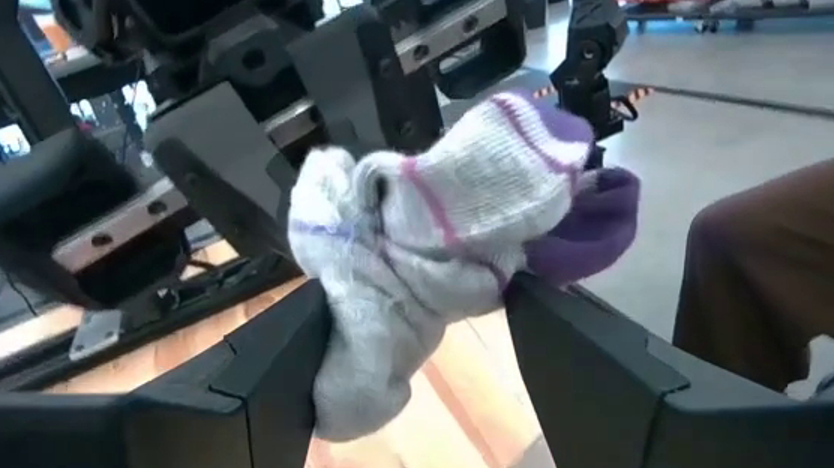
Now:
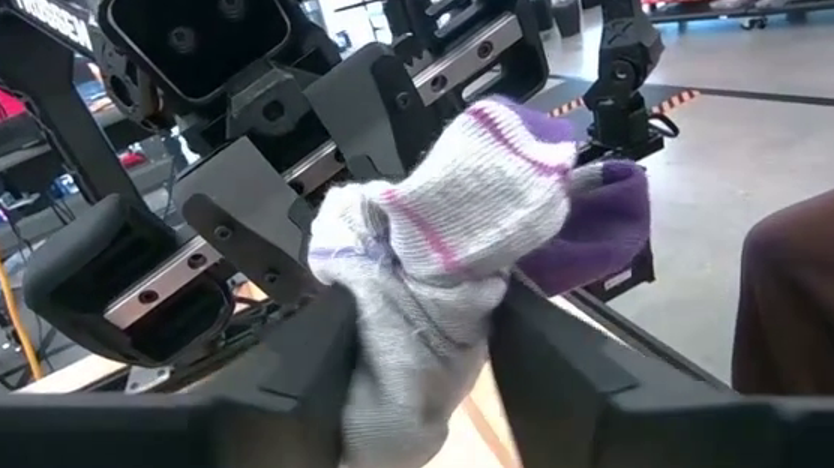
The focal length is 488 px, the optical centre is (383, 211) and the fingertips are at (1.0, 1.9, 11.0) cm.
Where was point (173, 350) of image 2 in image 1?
[124, 295]
